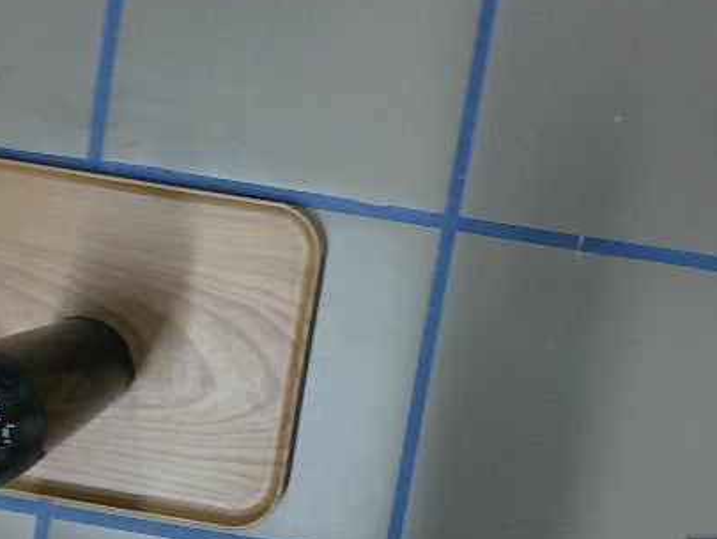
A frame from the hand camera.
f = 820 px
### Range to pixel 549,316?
54.6 centimetres

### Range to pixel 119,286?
55.4 centimetres

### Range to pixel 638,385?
54.8 centimetres

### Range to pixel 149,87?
54.4 centimetres

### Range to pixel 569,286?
54.4 centimetres

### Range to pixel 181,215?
54.8 centimetres

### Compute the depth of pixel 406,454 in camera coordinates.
55.8 centimetres

